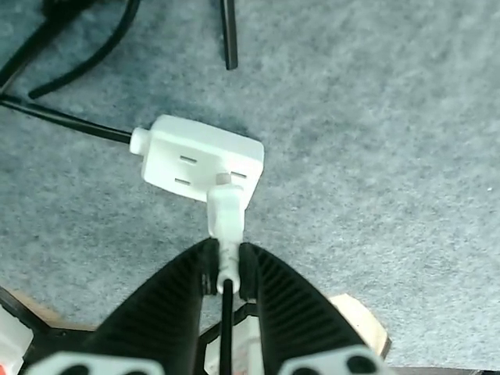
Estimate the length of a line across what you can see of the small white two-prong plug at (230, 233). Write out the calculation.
Actual size ~ 1.3 cm
Opposite edges: (209, 233), (242, 233)
Size in the image = 242 - 209 = 33 px
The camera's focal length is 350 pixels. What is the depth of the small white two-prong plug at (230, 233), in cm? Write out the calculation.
Depth = focal length * actual size / size in the image = 350 * 1.3 / 33 = 13.8 cm
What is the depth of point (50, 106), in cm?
15.0
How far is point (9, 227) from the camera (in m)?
0.19
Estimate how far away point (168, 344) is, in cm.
8.3
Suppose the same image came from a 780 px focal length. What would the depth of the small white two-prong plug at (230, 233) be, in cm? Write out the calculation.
Depth = focal length * actual size / size in the image = 780 * 1.3 / 33 = 30.7 cm
